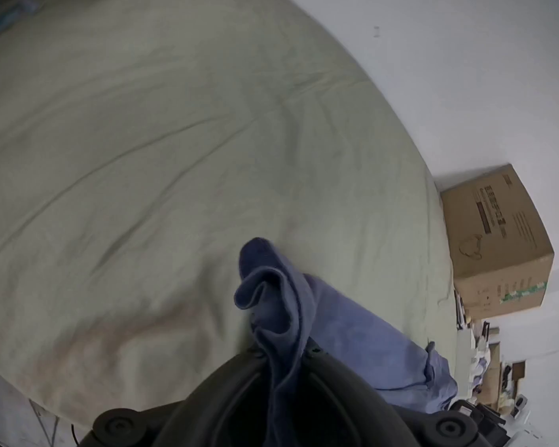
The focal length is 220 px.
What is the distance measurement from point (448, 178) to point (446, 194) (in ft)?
0.309

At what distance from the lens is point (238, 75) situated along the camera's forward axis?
0.779 feet

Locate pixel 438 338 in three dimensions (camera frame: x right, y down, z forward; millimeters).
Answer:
(420, 296, 439)

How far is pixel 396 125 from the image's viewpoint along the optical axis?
0.766 meters

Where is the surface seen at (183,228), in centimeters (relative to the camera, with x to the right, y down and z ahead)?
(-6.7, 0.3, 14.8)

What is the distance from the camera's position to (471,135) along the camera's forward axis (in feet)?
2.576

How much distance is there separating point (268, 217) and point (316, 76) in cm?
36.0

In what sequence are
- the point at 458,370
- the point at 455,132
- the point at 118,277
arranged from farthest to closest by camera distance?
the point at 455,132 > the point at 458,370 > the point at 118,277

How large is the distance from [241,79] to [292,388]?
0.973 feet

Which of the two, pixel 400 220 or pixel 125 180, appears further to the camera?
pixel 400 220

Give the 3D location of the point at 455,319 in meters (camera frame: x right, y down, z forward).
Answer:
(0.689, 0.363, 0.641)

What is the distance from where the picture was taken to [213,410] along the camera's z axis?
5.0 centimetres

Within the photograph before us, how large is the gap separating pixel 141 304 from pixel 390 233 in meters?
0.378

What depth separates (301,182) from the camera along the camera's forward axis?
24.5cm

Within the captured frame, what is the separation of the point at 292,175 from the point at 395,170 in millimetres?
400

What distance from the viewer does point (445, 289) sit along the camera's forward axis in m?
0.580

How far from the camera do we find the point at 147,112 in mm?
151

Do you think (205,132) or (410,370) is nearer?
(205,132)

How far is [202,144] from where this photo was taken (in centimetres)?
17.8

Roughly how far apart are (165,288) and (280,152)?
17.8 centimetres

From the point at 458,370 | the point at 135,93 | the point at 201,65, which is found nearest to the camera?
the point at 135,93

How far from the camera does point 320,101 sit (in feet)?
1.162

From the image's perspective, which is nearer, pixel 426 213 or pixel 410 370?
pixel 410 370
